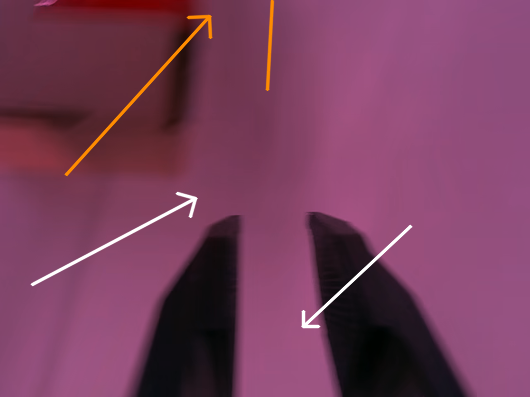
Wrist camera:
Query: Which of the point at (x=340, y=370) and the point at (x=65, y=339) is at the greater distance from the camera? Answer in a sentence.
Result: The point at (x=65, y=339) sits farther back.
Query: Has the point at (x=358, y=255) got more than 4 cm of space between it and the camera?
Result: Yes.
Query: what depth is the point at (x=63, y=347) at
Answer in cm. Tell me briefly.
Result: 15.0 cm from the camera.
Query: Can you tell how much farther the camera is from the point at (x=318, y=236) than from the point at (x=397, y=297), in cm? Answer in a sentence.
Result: The point at (x=318, y=236) sits 2.5 cm further back.
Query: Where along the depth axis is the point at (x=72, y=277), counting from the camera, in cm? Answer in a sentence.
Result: I'd say 15.8 cm.
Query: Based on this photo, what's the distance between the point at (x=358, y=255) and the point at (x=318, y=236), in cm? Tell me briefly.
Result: Straight line: 1.9 cm.
